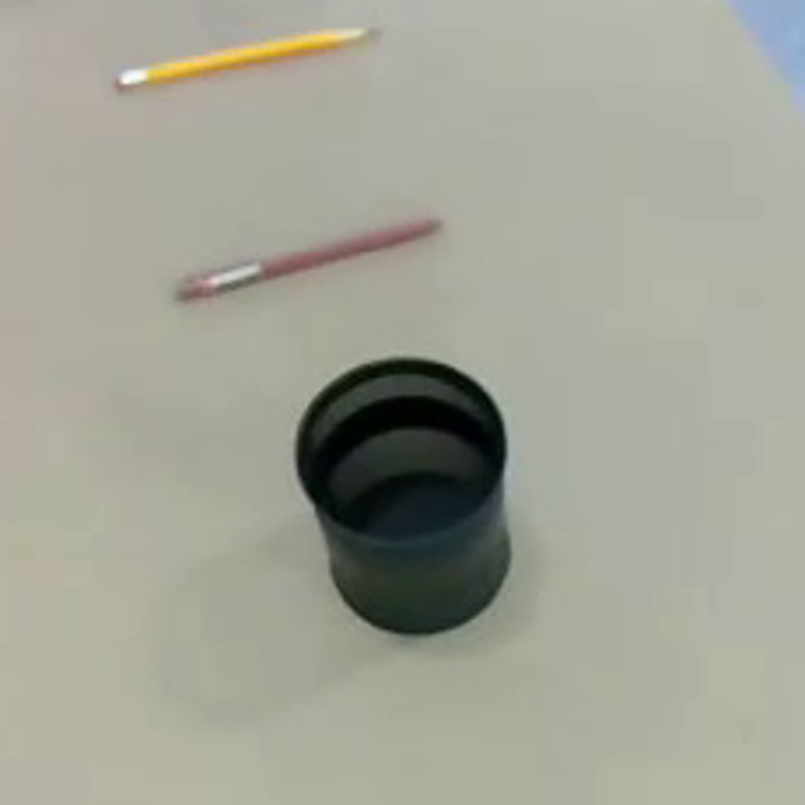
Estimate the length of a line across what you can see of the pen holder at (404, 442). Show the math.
Physical size ≈ 11.6 cm
Opposite edges: (397, 358), (406, 631)
Size in pixels = √((406 − 397)² + (631 − 358)²) = 273 px
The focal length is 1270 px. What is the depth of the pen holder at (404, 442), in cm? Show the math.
Depth = focal length × physical size ÷ size in pixels = 1270 × 11.6 ÷ 273 = 54.0 cm
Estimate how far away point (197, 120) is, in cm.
67.9
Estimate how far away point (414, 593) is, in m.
0.517
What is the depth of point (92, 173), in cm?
66.3
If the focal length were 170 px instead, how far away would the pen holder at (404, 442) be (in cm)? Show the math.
Depth = focal length × physical size ÷ size in pixels = 170 × 11.6 ÷ 273 = 7.2 cm
